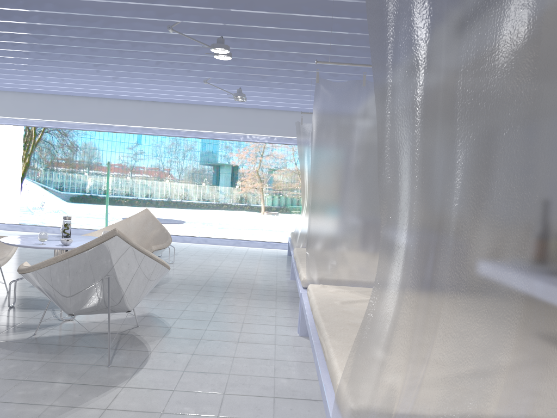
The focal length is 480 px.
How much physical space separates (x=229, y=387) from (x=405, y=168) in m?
1.69

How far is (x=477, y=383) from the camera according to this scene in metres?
1.28

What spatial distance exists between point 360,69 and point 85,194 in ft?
23.0

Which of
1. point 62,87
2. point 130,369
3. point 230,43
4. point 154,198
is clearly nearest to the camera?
point 130,369

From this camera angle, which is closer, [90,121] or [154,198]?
[90,121]

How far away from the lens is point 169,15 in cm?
421

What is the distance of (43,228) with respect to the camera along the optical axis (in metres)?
8.66

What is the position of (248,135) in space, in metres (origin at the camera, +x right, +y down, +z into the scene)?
(-0.53, -1.30, 8.60)

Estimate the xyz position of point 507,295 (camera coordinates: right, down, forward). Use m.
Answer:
(0.60, 0.23, 1.27)

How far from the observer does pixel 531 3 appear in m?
1.22

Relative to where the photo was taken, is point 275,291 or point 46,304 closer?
point 46,304

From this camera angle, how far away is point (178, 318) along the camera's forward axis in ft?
12.1

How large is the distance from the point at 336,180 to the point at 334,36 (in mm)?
1802

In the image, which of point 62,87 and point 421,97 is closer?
point 421,97

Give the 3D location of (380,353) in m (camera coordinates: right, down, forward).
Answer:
(0.27, 0.38, 1.28)

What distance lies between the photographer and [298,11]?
3.87 meters

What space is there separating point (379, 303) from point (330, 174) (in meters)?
2.19

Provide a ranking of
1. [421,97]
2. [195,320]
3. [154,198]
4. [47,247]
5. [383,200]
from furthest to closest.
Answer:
1. [154,198]
2. [195,320]
3. [47,247]
4. [383,200]
5. [421,97]

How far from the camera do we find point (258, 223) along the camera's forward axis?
33.8 ft

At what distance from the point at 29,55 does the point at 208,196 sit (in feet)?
16.0

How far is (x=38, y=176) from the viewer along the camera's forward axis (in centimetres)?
1026

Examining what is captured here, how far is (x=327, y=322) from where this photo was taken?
2367mm

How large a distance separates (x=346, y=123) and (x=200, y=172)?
711 cm
